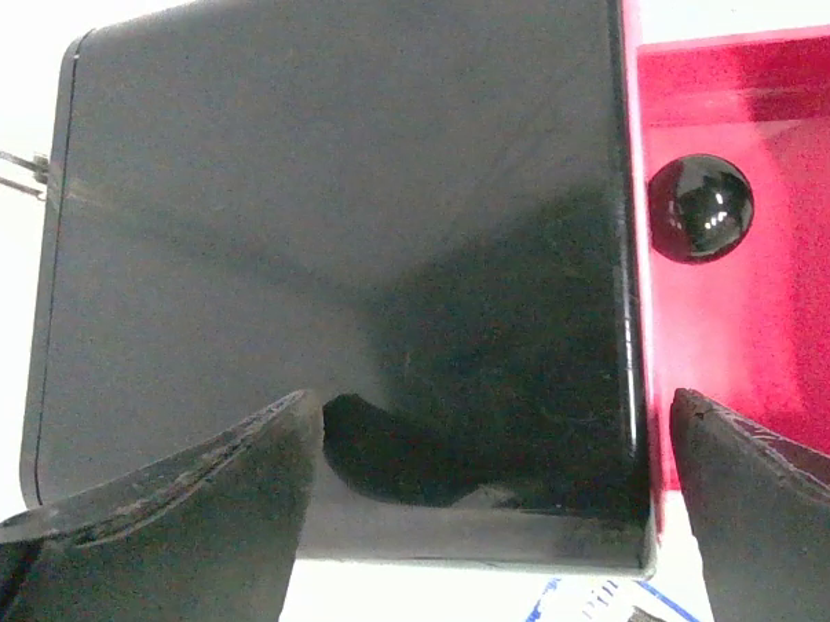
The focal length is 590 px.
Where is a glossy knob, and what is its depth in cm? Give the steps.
Location: (699, 189)
Edge pixels: (701, 156), (701, 260)
Apparent size = 260 − 156 = 104 px
Real size ≈ 2.9 cm
Depth = focal length × real size ÷ apparent size = 590 × 2.9 ÷ 104 = 16.5 cm
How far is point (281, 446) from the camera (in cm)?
12.0
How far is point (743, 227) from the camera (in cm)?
16.3
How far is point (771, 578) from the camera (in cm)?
9.5
